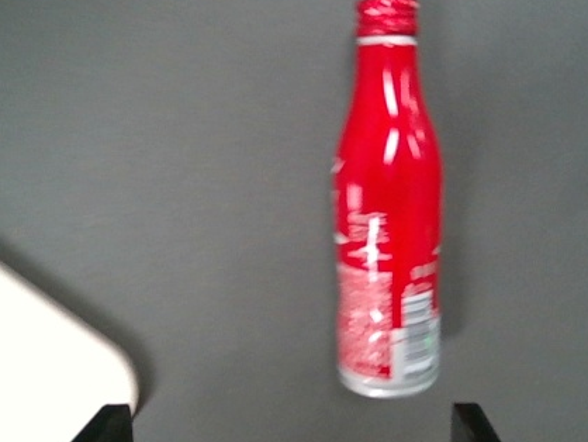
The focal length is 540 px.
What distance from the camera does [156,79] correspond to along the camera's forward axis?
0.280 meters

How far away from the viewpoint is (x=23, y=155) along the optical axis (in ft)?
0.961

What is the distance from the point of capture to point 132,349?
31.2 centimetres

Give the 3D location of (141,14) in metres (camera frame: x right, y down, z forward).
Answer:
(-0.076, -0.103, 0.274)

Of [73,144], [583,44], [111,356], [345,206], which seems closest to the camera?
[345,206]

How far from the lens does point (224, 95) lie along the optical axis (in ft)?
0.917

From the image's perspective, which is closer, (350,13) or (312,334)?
(350,13)

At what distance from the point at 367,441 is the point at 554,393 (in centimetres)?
11.1

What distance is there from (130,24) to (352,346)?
19.2 cm

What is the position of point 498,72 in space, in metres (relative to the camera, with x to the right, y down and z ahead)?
(0.103, -0.075, 0.267)

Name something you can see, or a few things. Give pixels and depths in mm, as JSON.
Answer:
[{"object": "bottle", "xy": [387, 197], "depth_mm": 231}]

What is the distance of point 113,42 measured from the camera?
27.8 centimetres

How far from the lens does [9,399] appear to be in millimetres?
320

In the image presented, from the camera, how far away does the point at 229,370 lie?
31.1 cm

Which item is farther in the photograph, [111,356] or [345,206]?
[111,356]

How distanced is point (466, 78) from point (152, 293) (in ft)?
0.665

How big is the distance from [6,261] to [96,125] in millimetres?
93

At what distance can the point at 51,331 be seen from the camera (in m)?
0.310
